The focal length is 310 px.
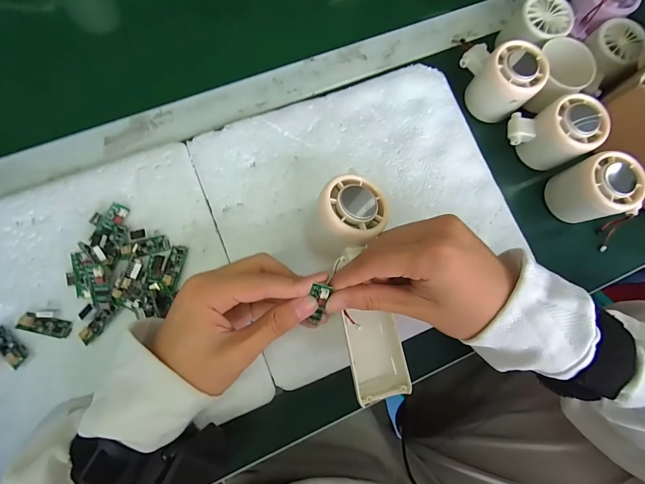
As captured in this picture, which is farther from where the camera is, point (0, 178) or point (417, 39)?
point (417, 39)

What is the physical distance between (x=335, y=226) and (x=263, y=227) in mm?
88

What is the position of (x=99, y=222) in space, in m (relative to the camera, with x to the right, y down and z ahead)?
(-0.189, -0.017, 0.266)

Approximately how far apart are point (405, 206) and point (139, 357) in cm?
24.8

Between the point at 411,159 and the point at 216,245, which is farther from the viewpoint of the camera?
the point at 411,159

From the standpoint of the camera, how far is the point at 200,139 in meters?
0.30

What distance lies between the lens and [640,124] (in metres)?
0.28

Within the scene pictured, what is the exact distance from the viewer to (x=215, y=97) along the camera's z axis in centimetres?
31.9

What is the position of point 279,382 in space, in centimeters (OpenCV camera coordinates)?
(-3.8, 12.3, 27.4)

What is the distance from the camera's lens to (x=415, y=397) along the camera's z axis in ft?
1.85

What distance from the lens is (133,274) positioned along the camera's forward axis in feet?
0.82

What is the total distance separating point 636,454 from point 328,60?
1.346 feet

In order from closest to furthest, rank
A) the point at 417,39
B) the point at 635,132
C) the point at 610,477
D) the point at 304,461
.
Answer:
1. the point at 610,477
2. the point at 635,132
3. the point at 417,39
4. the point at 304,461

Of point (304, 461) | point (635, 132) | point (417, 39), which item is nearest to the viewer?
point (635, 132)

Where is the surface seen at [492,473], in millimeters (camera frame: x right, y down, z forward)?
(177, 242, 327)

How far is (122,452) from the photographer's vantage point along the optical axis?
193 mm

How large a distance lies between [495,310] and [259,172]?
0.23m

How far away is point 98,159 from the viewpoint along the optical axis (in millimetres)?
300

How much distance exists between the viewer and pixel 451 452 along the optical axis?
36.3 cm

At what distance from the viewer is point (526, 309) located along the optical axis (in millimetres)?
193

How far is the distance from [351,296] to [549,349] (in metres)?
0.12

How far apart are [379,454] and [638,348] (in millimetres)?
301
